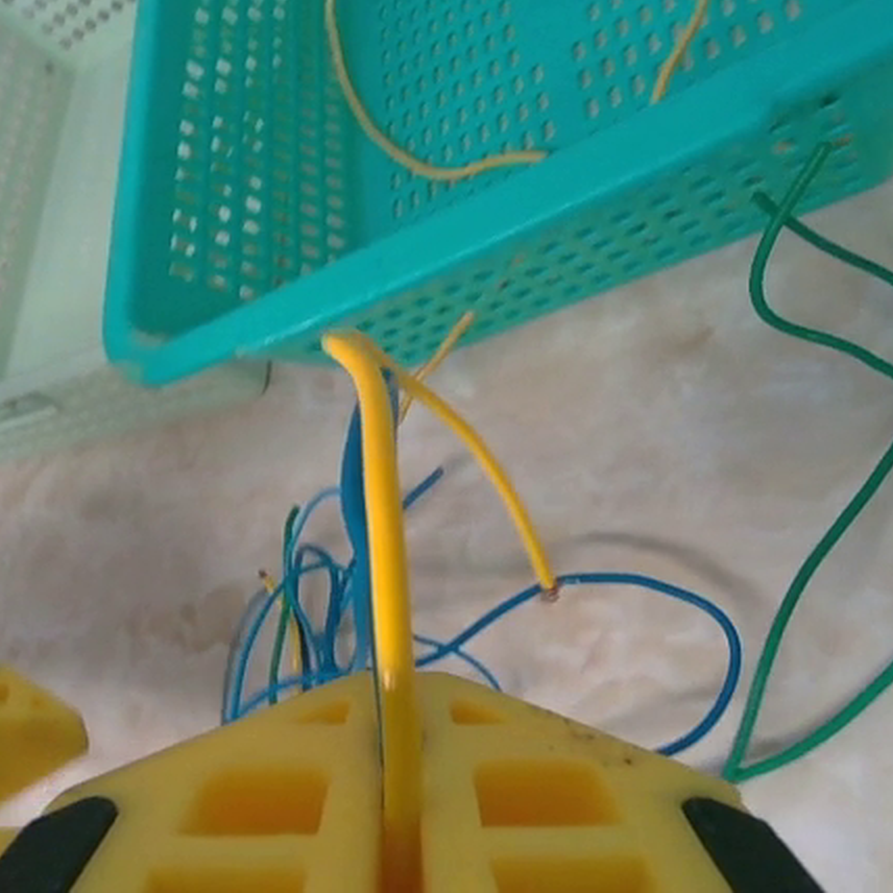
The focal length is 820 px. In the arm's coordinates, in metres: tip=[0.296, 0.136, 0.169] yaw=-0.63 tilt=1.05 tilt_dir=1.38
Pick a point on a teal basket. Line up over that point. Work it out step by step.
Teal basket: pixel (512, 17)
Where the gripper would land: (771, 751)
Gap right in the image ~ -0.045 m
Gap up in the image ~ 0.286 m
Image right, in the arm's axes = (cos(yaw), sin(yaw)) = (cos(-0.63), sin(-0.63)) = (0.808, -0.589)
Image up, in the arm's axes = (-sin(yaw), cos(yaw)) = (0.589, 0.808)
Move = gap right * image right + gap up * image up = -0.045 * (0.808, -0.589) + 0.286 * (0.589, 0.808) = (0.132, 0.258) m
New position = tip + move = (0.296, 0.136) + (0.132, 0.258) = (0.428, 0.394) m
Length of the move = sqrt(0.132**2 + 0.258**2) = 0.290 m
Lined up to begin with (within 0.02 m)? 0.290 >= 0.02, so no
